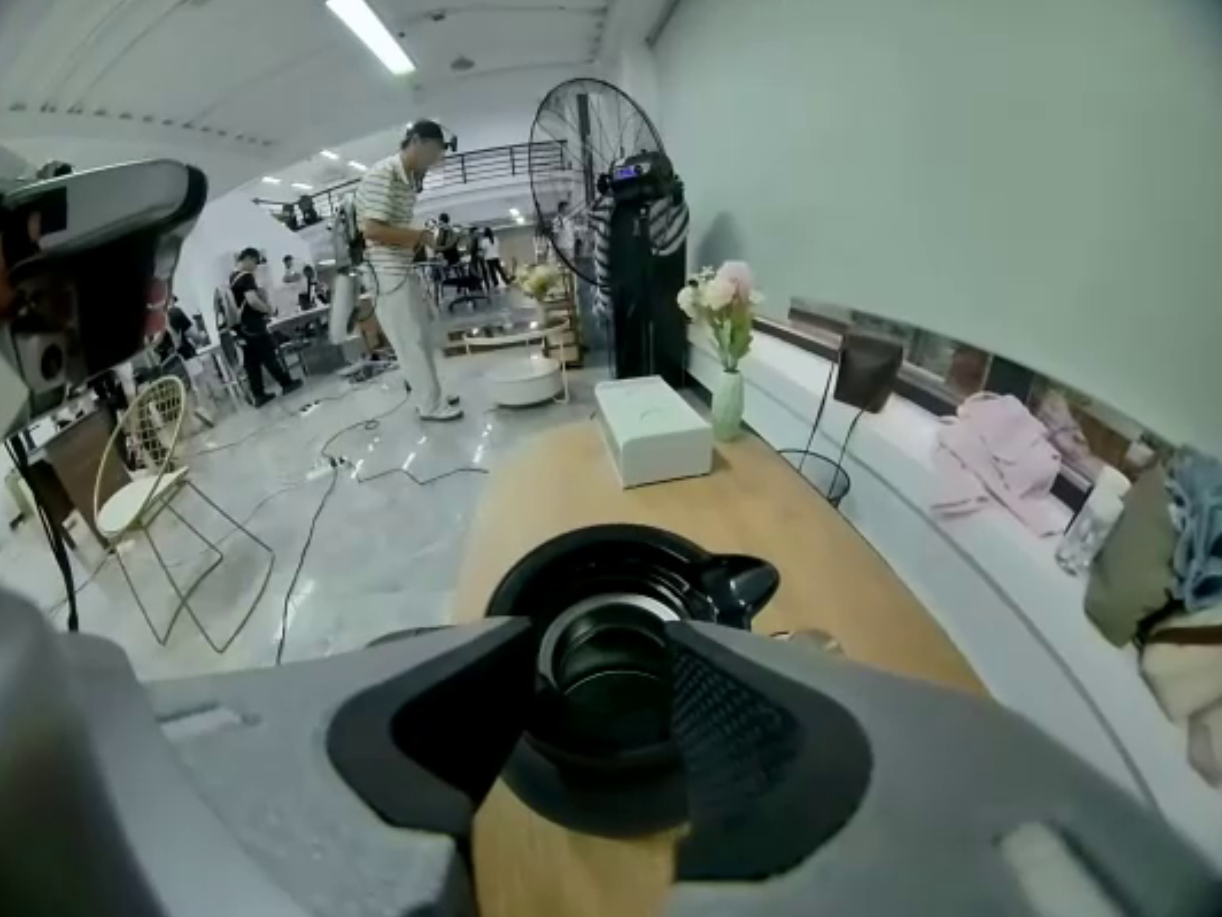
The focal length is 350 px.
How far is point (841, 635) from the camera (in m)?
0.277
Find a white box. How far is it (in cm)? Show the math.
Pixel: (655, 430)
Endpoints: (605, 436), (705, 420)
Apparent size = √((705 - 605)² + (436 - 420)²) = 101 px
Actual size ≈ 15.2 cm
Depth = focal length × actual size / apparent size = 350 × 15.2 / 101 = 52.7 cm
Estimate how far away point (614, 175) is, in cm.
101.5
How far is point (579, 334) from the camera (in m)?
2.731
